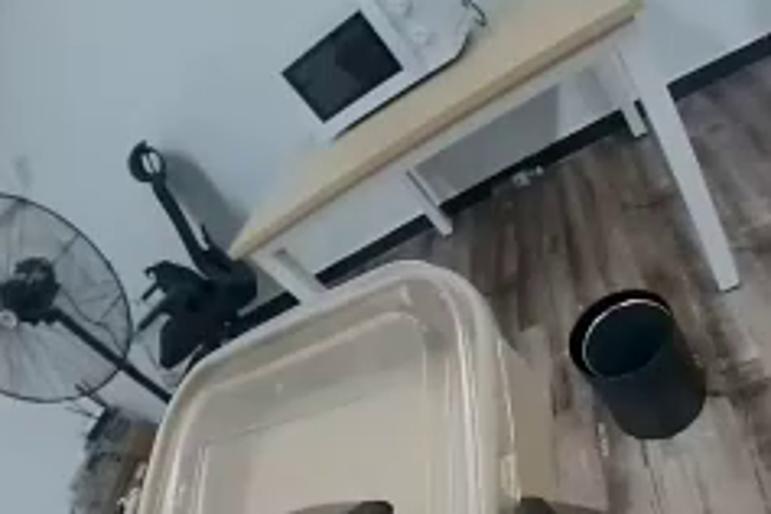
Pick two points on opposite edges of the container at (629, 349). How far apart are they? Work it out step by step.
Physical span: about 34.6 cm
Edges: (597, 300), (684, 425)
Apparent span = sqrt((684 - 597)^2 + (425 - 300)^2) = 152 px
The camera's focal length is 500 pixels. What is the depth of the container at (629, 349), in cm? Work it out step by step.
Distance = focal length * physical span / apparent span = 500 * 34.6 / 152 = 113.8 cm
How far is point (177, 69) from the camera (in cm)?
204.8
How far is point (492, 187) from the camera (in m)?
2.33
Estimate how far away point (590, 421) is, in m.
1.21
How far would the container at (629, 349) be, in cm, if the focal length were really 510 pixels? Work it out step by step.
Distance = focal length * physical span / apparent span = 510 * 34.6 / 152 = 116.1 cm
